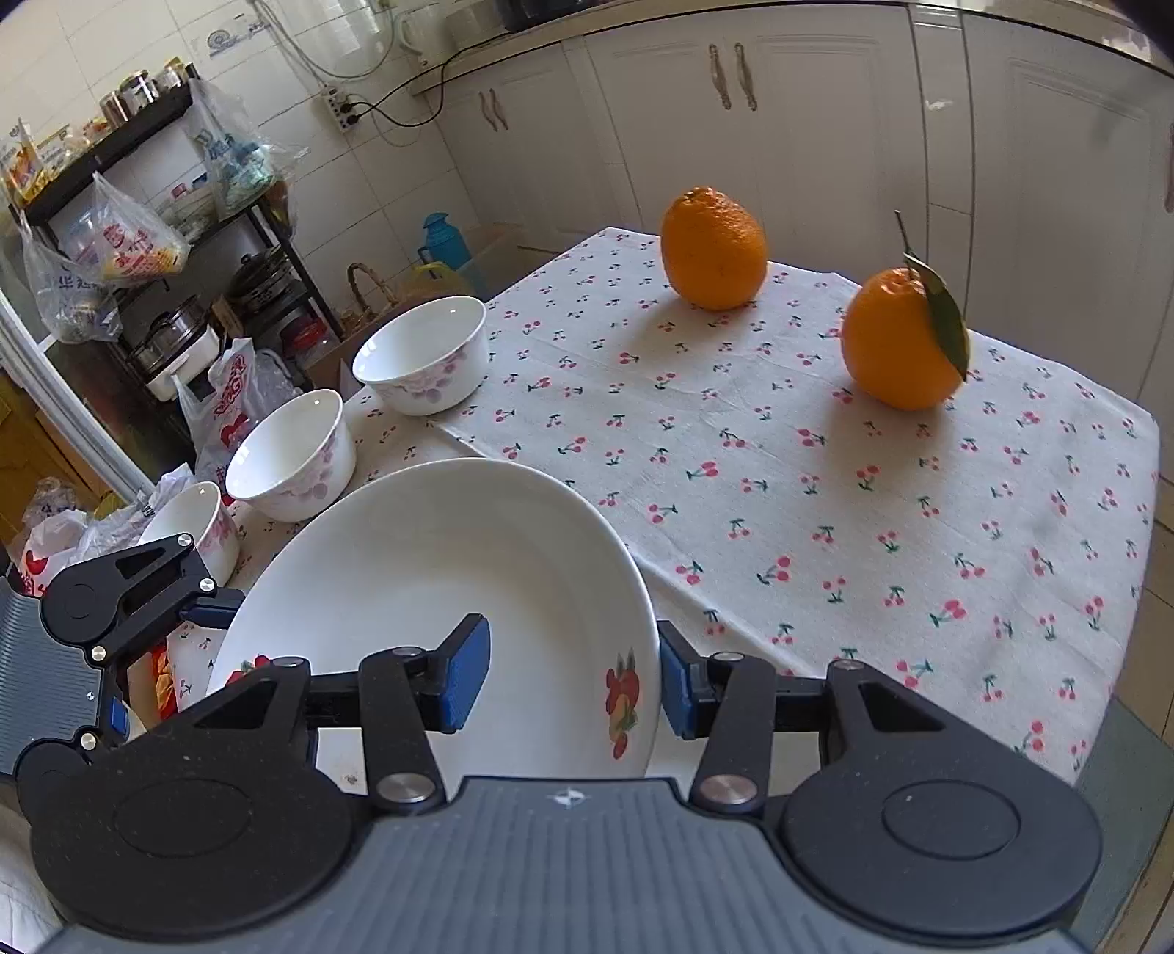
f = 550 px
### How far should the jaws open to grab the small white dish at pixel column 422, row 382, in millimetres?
The small white dish at pixel column 422, row 382: about 90 millimetres.

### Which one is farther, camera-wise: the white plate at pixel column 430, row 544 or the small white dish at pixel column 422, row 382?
Looks like the small white dish.

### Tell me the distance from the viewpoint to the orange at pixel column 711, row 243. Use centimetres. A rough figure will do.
Depth: 34 centimetres.

